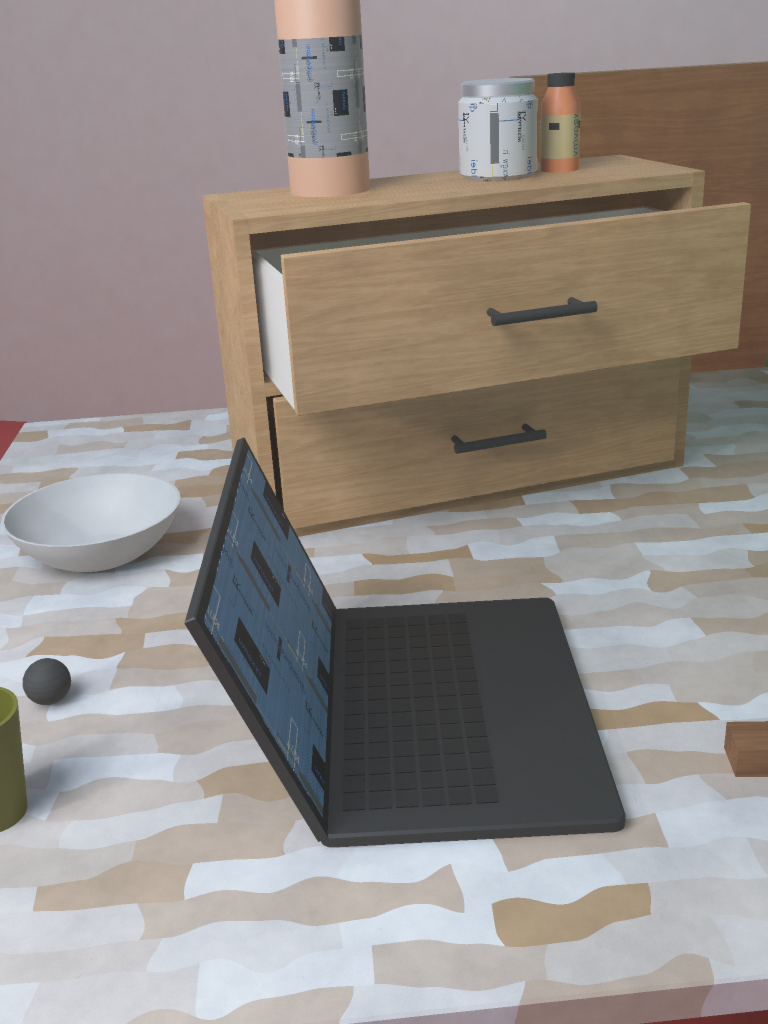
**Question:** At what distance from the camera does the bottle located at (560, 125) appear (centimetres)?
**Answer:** roughly 119.4 cm

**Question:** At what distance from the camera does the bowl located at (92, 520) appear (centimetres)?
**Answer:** roughly 122.3 cm

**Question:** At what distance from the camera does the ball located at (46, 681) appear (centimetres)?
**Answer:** roughly 89.3 cm

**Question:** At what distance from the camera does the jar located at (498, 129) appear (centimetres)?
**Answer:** roughly 114.8 cm

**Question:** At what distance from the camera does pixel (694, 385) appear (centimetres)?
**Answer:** roughly 158.5 cm

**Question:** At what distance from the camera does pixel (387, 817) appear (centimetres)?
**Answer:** roughly 74.7 cm

